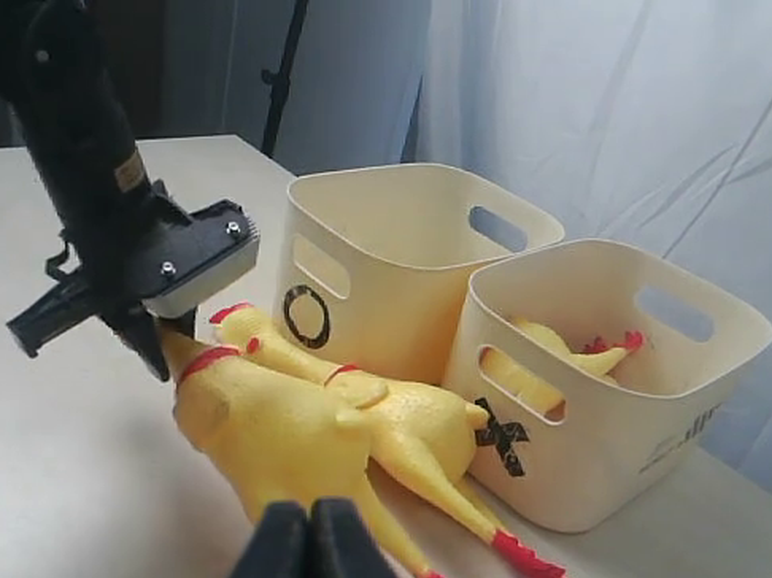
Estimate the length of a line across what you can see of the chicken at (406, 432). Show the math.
Real size ~ 7.1 cm
Opposite edges: (382, 465), (439, 389)
Apparent size = sqrt((439 - 382)**2 + (465 - 389)**2) = 95 px
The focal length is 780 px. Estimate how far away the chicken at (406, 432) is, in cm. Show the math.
Depth = focal length * real size / apparent size = 780 * 7.1 / 95 = 58.3 cm
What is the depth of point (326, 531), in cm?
10.3
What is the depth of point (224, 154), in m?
1.102
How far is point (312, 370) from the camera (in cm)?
64.2
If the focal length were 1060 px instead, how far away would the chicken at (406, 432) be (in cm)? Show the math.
Depth = focal length * real size / apparent size = 1060 * 7.1 / 95 = 79.2 cm
